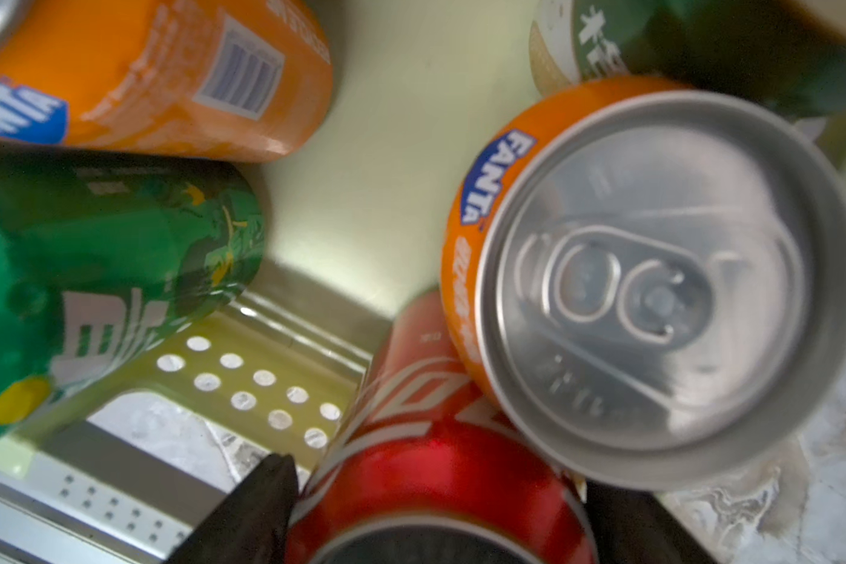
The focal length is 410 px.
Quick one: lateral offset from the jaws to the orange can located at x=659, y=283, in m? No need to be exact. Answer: Centering the tool tip on the orange can located at x=659, y=283 calls for a sideways translation of 0.03 m right.
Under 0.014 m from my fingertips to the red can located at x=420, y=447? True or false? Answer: False.
